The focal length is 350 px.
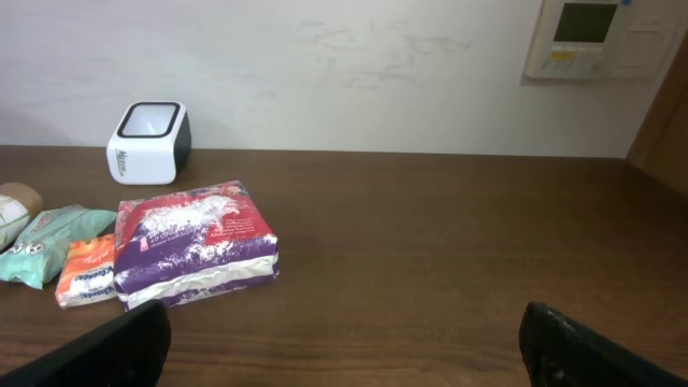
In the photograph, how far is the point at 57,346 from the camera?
270 mm

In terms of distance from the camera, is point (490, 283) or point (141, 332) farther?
point (490, 283)

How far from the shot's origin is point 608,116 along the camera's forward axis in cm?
58.9

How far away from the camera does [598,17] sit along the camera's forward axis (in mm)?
502

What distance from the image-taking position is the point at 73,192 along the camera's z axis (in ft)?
1.536

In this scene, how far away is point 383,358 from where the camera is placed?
27.0 centimetres

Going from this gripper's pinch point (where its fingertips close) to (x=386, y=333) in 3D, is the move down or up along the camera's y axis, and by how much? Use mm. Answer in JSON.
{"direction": "down", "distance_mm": 83}

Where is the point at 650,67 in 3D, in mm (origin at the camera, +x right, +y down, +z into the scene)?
(485, -196, 541)

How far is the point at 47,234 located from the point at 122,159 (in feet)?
0.561

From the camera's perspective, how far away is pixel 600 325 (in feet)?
0.998

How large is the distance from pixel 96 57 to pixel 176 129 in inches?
7.54

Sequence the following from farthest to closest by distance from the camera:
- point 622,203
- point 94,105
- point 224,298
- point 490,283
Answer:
point 94,105, point 622,203, point 490,283, point 224,298

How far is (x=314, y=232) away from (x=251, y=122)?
0.276 metres

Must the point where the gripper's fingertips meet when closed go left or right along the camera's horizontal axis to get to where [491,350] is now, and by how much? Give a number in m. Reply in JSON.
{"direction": "right", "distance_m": 0.121}

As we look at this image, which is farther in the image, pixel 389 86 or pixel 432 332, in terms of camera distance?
pixel 389 86

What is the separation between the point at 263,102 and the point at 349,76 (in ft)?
0.484

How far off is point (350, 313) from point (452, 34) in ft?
1.433

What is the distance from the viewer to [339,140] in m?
0.610

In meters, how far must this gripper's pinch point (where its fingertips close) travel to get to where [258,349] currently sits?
0.210

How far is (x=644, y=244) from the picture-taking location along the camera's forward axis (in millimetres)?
409

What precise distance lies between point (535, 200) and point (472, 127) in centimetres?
17.0

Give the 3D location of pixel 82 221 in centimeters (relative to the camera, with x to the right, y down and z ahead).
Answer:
(-26.7, 3.1, 35.7)

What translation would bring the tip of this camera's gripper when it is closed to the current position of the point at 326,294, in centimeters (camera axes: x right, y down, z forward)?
(-1.3, 6.0, 23.2)

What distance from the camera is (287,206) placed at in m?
0.457

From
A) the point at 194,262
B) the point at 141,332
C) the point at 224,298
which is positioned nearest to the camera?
the point at 141,332

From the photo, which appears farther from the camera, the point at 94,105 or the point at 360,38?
the point at 94,105

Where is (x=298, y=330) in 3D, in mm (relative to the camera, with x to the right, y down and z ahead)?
(-35, 115, 289)
